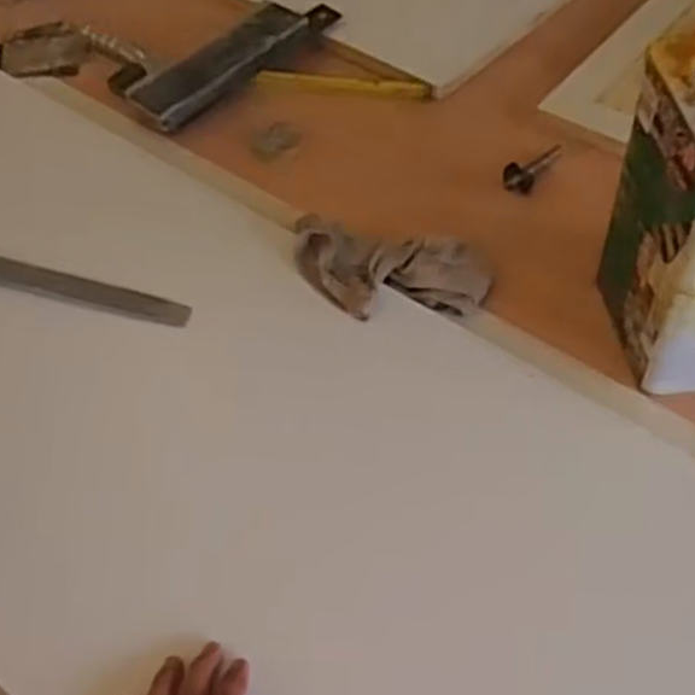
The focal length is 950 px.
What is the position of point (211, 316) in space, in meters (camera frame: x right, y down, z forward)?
(-0.122, -0.025, 0.860)

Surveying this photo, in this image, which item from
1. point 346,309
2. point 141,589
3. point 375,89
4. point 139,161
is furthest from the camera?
point 375,89

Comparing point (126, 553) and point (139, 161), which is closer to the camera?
point (126, 553)

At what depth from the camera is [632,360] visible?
82.0cm

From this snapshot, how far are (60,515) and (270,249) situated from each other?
0.31 meters

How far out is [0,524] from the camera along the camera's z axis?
0.76 meters

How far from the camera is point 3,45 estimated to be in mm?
1184

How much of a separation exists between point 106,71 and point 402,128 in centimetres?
35.3

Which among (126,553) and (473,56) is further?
(473,56)

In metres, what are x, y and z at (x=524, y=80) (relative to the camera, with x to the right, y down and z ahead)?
(0.193, -0.289, 1.100)

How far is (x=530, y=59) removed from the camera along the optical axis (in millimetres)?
1128

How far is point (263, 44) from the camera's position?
1096mm

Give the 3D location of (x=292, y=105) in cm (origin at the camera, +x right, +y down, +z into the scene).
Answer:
(-6.1, -26.0, 108.5)

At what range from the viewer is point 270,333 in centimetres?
85.3

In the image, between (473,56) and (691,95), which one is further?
(473,56)

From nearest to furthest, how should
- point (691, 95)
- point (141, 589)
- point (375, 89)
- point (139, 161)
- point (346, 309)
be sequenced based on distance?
1. point (691, 95)
2. point (141, 589)
3. point (346, 309)
4. point (139, 161)
5. point (375, 89)

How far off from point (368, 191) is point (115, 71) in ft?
1.15

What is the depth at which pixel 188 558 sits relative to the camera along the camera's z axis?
79.3cm

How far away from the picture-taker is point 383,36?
1.15 metres

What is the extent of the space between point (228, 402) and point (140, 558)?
0.510 ft

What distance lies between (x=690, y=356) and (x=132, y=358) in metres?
0.47

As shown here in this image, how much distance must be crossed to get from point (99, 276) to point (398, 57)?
0.46 meters

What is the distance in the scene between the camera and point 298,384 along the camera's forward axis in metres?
0.84
